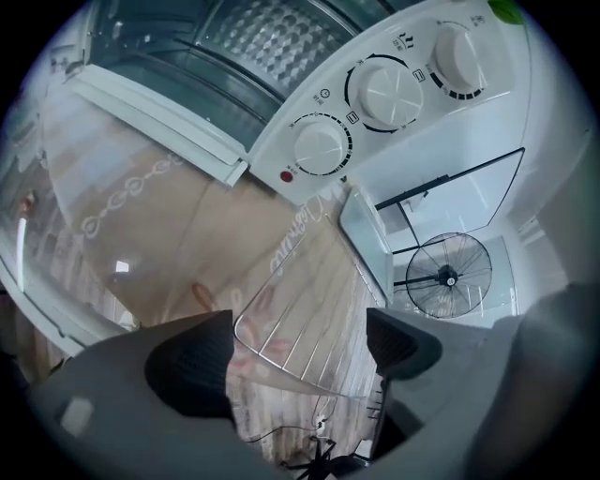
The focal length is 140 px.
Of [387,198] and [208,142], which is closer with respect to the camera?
[208,142]

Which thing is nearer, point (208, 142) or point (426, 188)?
point (208, 142)

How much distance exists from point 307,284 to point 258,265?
6.8cm

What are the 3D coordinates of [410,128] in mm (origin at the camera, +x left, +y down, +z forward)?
(-79, -82, 70)

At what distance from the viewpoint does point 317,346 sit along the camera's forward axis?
15.3 centimetres

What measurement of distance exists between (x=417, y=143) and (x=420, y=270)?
1.063 meters

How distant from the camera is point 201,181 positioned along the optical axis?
0.381ft

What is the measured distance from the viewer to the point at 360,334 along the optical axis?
0.725 feet

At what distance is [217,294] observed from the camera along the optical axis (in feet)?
0.338

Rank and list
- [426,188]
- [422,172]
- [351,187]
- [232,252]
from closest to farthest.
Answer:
[232,252]
[351,187]
[426,188]
[422,172]

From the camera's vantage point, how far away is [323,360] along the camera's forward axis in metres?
0.152

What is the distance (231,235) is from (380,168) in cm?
106.3

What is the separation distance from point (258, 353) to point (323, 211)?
0.227 m

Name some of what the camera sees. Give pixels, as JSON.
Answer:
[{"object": "wire rack", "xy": [300, 314]}]

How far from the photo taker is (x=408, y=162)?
746 millimetres

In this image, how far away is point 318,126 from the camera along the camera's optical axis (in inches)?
3.24

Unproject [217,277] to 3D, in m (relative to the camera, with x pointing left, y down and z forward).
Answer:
(0.070, 0.030, 0.107)

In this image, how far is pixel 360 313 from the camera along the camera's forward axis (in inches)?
9.39
